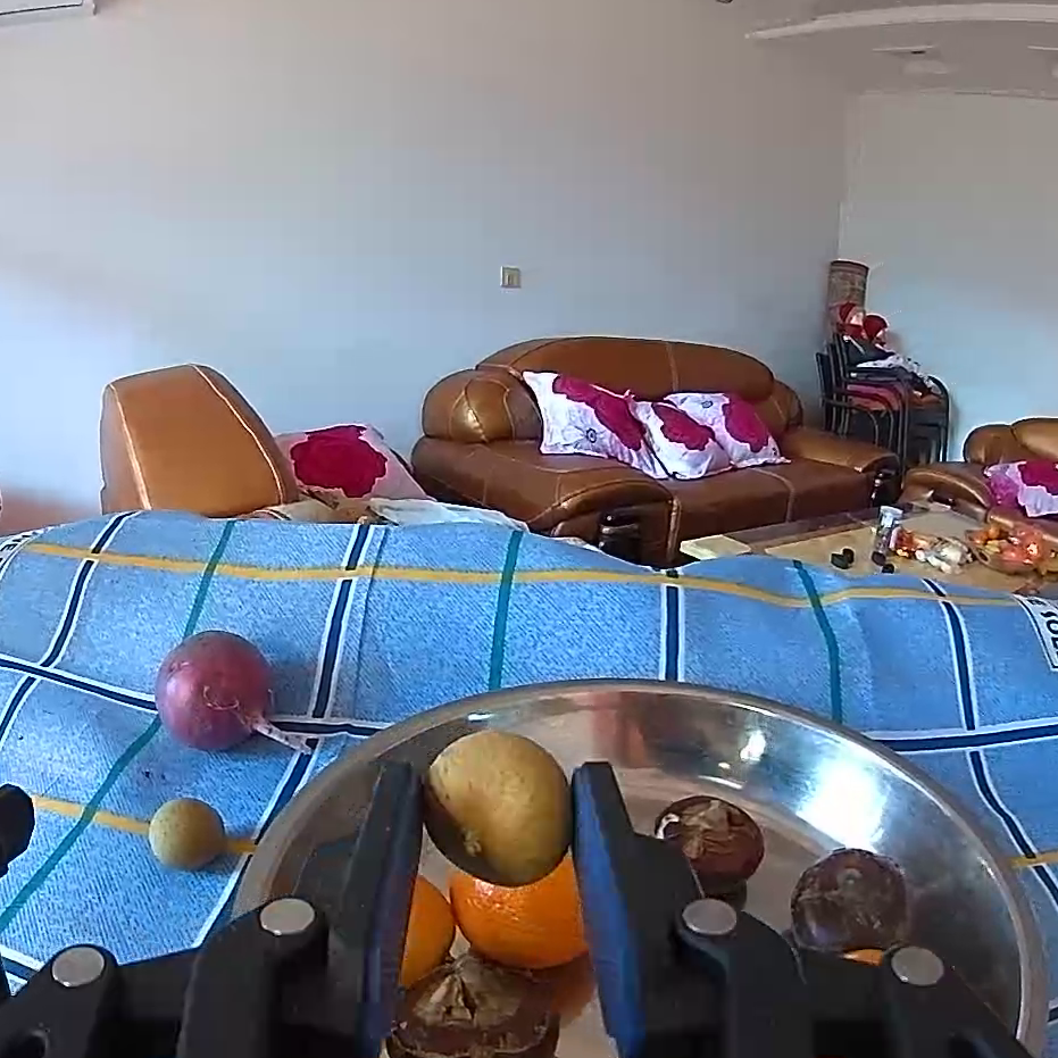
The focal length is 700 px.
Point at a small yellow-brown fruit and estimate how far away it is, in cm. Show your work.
Location: (497, 797)
Opposite edges: (498, 732), (498, 883)
Span in pixels = 883 − 732 = 151 px
Actual span ≈ 2.6 cm
Depth = focal length × actual span ÷ span in pixels = 700 × 2.6 ÷ 151 = 12.1 cm
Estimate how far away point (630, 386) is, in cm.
277.4
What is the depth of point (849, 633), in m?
0.303
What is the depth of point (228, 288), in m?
2.127
